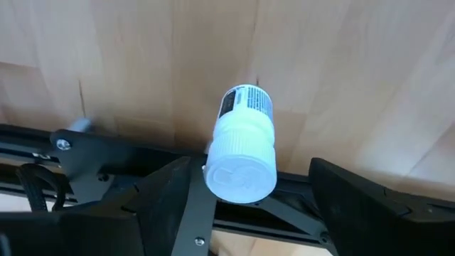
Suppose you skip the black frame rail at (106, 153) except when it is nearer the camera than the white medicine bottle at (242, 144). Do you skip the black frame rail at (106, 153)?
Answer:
Yes.
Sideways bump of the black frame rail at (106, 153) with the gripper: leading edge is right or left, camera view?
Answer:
Left.
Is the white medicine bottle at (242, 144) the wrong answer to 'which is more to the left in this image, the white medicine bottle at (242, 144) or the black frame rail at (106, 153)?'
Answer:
Yes.
